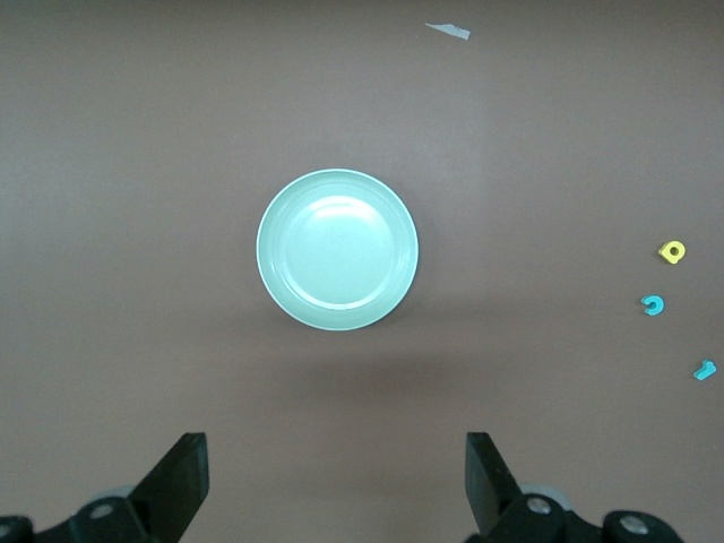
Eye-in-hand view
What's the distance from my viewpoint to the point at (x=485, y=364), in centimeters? Roughly 56.9 cm from the viewpoint.
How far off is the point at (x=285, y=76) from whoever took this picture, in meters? The point at (x=285, y=76) sits about 0.539 m away.
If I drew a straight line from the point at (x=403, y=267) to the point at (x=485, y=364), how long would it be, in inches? About 6.6 in, straight-line.
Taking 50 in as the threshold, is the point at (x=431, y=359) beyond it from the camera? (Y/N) N
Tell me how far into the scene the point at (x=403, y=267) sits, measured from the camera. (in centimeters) Roughly 54.7 cm from the viewpoint.
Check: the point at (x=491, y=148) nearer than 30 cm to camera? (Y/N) N
